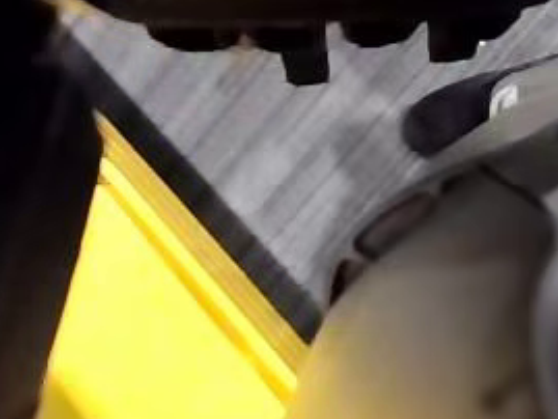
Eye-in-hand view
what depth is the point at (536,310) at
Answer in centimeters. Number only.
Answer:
6.2
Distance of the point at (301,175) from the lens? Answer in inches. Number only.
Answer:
25.7
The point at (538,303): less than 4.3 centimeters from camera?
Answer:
No
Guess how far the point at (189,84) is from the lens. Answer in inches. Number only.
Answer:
26.7
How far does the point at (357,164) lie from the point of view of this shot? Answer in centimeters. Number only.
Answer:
63.8
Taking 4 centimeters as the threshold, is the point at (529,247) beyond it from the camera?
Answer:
Yes
